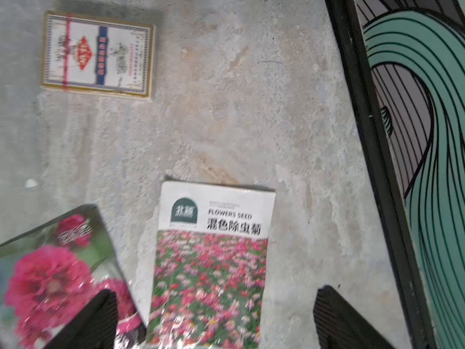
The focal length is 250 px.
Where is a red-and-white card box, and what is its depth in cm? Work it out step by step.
Location: (99, 54)
Opposite edges: (43, 49), (151, 60)
Size in the image = √((151 - 43)² + (60 - 49)²) = 109 px
Actual size ≈ 8.9 cm
Depth = focal length · actual size / size in the image = 250 · 8.9 / 109 = 20.4 cm
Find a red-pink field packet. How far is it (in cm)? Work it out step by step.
Location: (210, 276)
Opposite edges: (153, 275), (264, 286)
Size in the image = √((264 - 153)² + (286 - 275)²) = 112 px
Actual size ≈ 11.4 cm
Depth = focal length · actual size / size in the image = 250 · 11.4 / 112 = 25.4 cm
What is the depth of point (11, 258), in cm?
22.8
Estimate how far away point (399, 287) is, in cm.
29.1
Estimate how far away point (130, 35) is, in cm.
21.9
